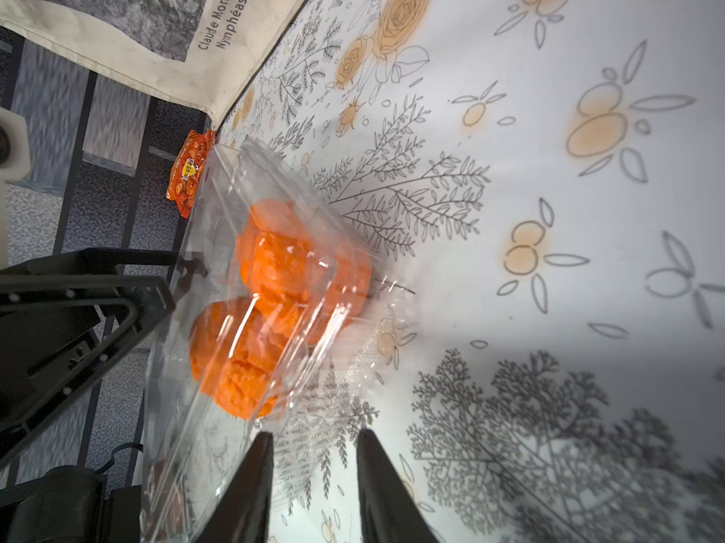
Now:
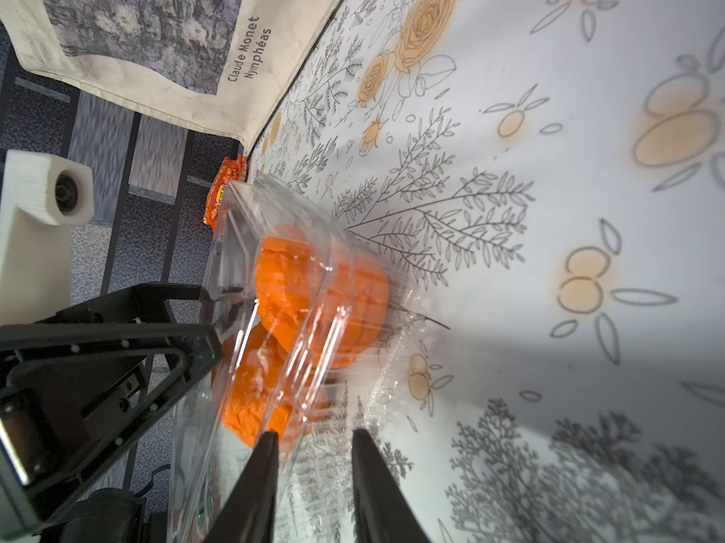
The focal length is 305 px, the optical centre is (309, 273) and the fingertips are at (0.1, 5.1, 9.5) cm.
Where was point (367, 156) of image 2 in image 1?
[343, 137]
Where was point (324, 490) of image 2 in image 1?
[298, 457]
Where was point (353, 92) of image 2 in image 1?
[331, 73]
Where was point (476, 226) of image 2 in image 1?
[441, 203]
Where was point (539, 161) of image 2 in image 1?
[495, 148]
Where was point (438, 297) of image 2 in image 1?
[406, 266]
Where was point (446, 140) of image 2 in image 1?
[418, 125]
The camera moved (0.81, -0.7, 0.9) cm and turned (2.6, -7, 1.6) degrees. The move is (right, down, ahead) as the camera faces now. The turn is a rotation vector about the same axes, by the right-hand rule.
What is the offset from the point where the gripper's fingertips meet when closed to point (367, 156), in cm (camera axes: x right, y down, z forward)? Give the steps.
In image 1: (343, 137)
Lens distortion: small
Corrected for the turn = (343, 137) rotated by (-2.6, 7, -1.6) degrees = (377, 149)
Shift in x = 377 - 367 = 10 px
Pixels from centre = 377 - 309 = 68 px
Depth = (focal length * move right - pixels from centre * move ahead) / shift = (305 * 0.81 - 68 * 0.9) / 10 = (247.05 - 61.2) / 10 = 185.85 / 10 = 18.6 cm
Right of the camera ≈ 3.5 cm
Down from the camera ≈ -6.7 cm
Offset = (right, down, depth) - fingertips = (3.5, -6.7, 18.6) - (0.1, 5.1, 9.5) = (3.4, -11.8, 9.1) cm
Would the fingertips close on that exact spot? no
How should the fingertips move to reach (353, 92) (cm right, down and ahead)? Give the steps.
In image 1: (331, 73)
Lens distortion: small
Corrected for the turn = (331, 73) rotated by (-2.6, 7, -1.6) degrees = (362, 88)
Shift in x = 362 - 353 = 9 px, too small to triangulate
Depth by eye ≈ 21.0 cm
Right of the camera ≈ 3.0 cm
Down from the camera ≈ -11.7 cm
Offset = (right, down, depth) - fingertips = (3.0, -11.7, 21.0) - (0.1, 5.1, 9.5) = (2.9, -16.8, 11.5) cm
Would the fingertips close on that exact spot? no
